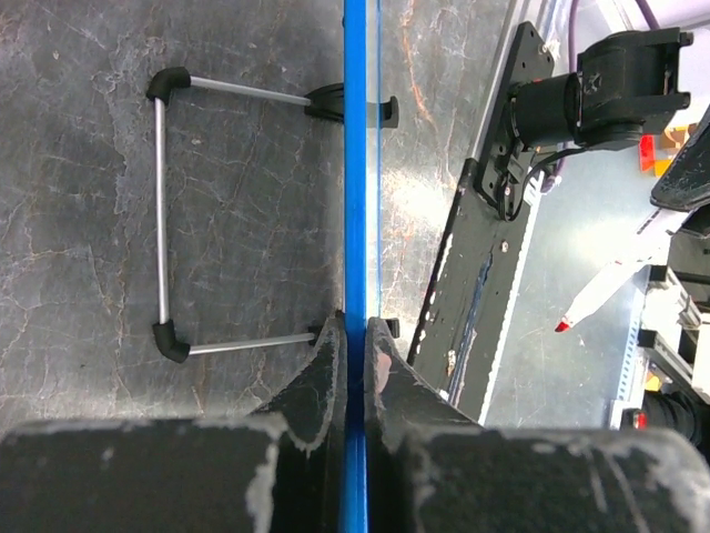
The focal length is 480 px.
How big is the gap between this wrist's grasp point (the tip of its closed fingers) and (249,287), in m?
0.162

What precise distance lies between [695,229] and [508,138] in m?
0.332

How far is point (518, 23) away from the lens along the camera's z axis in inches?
19.32

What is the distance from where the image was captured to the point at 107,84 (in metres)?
0.241

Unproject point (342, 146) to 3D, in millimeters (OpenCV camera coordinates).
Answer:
(-9, -86, 342)

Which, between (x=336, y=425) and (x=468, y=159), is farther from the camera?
(x=468, y=159)

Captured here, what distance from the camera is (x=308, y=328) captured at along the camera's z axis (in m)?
0.329

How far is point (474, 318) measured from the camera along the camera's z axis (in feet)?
1.482

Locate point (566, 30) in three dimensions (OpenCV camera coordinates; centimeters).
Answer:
(25.0, -27.9, 55.9)

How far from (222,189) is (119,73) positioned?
0.078 m

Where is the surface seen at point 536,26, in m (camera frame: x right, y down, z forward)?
(0.196, -0.260, 0.513)

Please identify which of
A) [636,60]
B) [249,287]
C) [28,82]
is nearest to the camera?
[28,82]

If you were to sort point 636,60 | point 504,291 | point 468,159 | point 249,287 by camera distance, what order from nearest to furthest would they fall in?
point 249,287 → point 636,60 → point 468,159 → point 504,291

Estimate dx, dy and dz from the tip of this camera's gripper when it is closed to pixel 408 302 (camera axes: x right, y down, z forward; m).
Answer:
(0.044, 0.011, 0.246)

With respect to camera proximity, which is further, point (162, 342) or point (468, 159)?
point (468, 159)

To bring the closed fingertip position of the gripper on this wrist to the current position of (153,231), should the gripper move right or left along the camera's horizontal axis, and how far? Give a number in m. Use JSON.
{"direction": "left", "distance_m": 0.109}

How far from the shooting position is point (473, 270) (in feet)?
1.481

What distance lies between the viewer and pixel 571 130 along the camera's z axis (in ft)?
1.412

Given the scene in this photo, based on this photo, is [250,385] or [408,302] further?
[408,302]

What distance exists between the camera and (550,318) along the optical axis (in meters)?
0.555

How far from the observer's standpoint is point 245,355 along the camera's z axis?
0.298 m

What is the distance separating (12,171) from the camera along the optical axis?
21.7cm

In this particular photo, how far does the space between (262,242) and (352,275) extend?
18.4 centimetres

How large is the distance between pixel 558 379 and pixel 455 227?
0.270 m

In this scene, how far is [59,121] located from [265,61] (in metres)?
0.125

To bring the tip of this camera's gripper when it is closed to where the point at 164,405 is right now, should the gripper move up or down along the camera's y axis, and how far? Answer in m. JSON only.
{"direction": "down", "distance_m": 0.058}

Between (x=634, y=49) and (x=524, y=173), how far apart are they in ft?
0.471
